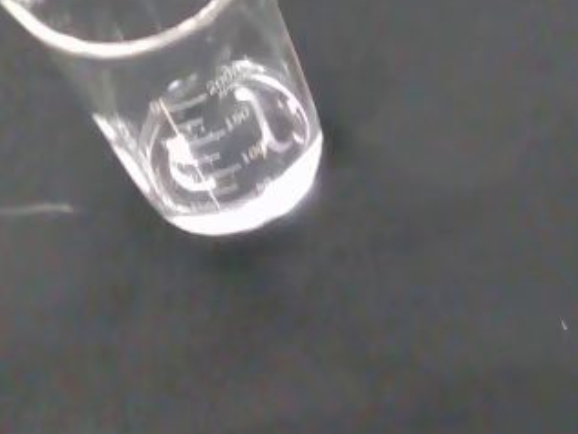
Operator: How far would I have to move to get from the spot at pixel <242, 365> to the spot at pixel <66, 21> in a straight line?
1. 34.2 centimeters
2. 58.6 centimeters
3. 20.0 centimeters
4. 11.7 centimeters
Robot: 4
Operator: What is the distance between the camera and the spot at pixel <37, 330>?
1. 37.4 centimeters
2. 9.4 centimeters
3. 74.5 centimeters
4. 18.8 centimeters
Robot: 1
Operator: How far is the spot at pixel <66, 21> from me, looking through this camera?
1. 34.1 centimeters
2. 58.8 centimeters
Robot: 1
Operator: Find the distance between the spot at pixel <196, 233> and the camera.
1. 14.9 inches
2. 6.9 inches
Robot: 1
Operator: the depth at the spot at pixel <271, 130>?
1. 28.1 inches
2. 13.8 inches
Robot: 2
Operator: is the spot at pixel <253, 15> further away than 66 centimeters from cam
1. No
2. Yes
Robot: 1
